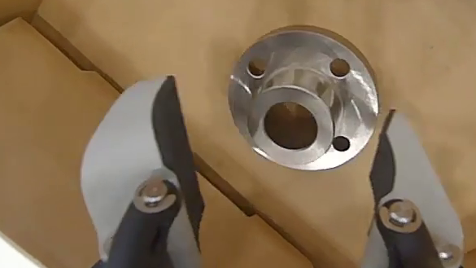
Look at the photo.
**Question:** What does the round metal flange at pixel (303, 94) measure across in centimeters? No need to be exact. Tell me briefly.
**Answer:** Looks like 5 cm.

